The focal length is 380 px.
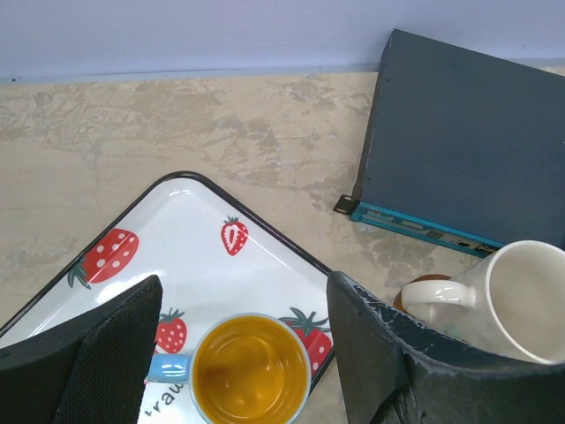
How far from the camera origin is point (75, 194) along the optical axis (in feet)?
1.39

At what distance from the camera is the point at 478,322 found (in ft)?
0.95

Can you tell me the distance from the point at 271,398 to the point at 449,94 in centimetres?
42.4

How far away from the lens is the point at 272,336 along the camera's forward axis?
32.3 centimetres

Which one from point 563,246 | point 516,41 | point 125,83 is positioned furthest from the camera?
point 516,41

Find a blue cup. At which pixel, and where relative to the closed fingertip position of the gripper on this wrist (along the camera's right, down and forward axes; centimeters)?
[249, 371], offset (-1.9, 12.8, 21.8)

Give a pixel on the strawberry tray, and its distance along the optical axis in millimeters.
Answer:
(178, 225), 419 millimeters

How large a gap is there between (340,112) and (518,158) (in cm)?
22.6

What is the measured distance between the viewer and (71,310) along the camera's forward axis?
1.212 ft

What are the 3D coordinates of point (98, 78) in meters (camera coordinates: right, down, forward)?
(-0.246, -0.178, 0.495)

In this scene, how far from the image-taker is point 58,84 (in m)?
0.48

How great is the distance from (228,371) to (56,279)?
198 millimetres

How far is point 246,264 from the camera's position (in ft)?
1.35

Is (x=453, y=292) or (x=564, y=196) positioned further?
(x=564, y=196)

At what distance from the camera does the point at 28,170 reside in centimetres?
42.8

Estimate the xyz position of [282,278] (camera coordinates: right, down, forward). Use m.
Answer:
(-0.001, 0.072, 0.411)

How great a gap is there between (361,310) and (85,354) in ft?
0.22

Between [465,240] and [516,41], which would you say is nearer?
[465,240]

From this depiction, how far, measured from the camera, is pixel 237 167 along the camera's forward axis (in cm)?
46.6
